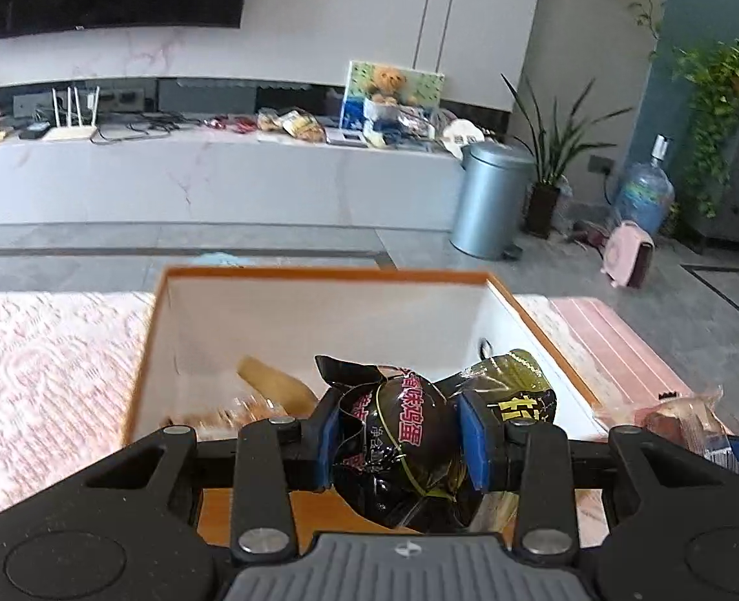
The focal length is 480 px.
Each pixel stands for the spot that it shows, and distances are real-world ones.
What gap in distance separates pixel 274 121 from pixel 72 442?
156.4 cm

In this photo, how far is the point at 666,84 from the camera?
1937 millimetres

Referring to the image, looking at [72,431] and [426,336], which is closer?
[72,431]

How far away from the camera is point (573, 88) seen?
191.8 cm

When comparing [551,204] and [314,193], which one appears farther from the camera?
[551,204]

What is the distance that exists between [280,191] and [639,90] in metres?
1.816

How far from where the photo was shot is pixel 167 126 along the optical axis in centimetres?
158.2

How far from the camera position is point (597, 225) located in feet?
7.482

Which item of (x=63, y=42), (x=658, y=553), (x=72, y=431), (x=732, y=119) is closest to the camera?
(x=658, y=553)

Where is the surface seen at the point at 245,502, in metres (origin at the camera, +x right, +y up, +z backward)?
(-0.021, -0.033, -0.073)

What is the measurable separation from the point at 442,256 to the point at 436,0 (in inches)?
39.47

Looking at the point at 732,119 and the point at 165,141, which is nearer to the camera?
the point at 165,141

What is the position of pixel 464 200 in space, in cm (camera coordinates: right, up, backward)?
(34.0, 35.9, -168.9)

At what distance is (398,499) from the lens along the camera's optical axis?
0.127 metres

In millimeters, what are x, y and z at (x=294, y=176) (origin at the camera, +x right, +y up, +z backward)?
(-261, 424, -1617)

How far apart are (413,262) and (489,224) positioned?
0.319m

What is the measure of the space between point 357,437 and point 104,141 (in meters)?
1.636

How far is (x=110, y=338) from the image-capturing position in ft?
1.451

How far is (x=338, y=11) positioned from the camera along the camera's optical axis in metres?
1.549

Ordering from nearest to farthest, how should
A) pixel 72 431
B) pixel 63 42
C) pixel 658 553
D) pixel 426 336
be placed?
pixel 658 553 → pixel 72 431 → pixel 426 336 → pixel 63 42

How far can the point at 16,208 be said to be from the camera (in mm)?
1392

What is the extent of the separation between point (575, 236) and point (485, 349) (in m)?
1.815

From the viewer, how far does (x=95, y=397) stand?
0.372m
